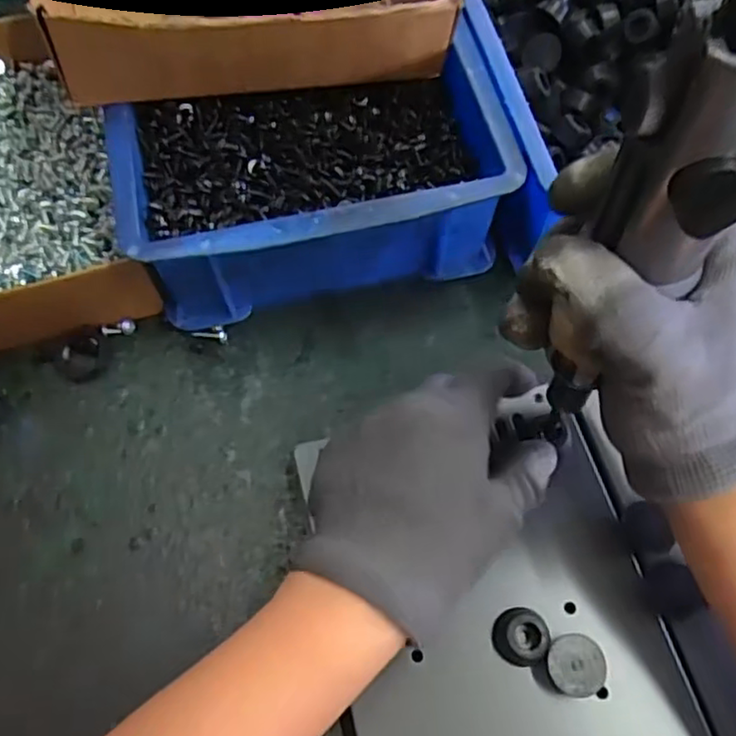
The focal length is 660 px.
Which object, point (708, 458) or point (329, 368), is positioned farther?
point (329, 368)

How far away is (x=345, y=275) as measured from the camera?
0.383 m

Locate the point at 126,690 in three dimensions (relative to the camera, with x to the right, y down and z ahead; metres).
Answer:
(-0.115, 0.154, 0.309)

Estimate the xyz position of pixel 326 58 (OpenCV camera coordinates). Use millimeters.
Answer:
(-22, -164, 351)

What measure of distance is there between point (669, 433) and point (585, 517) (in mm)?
113

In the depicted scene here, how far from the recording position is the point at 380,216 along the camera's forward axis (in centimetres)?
32.9

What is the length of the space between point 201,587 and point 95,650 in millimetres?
57

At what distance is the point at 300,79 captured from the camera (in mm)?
363

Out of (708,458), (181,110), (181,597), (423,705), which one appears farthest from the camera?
(181,110)

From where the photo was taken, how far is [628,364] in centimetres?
20.8

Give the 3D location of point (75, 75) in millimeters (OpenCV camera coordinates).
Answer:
(-149, -149, 335)

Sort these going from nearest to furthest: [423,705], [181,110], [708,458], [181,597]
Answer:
[708,458]
[423,705]
[181,597]
[181,110]

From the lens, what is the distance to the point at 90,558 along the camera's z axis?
33.3 centimetres

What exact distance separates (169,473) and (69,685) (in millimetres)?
110

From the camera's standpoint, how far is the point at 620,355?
20.7cm

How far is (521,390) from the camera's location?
0.313 metres

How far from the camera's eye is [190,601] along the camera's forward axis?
0.324 meters

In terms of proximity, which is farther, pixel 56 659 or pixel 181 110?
pixel 181 110

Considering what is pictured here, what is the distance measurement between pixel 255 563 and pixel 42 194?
0.268 metres

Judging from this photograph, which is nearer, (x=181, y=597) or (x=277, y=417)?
(x=181, y=597)

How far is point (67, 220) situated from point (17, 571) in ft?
0.677

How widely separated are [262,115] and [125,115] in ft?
0.249

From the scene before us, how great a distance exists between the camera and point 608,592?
1.032 feet
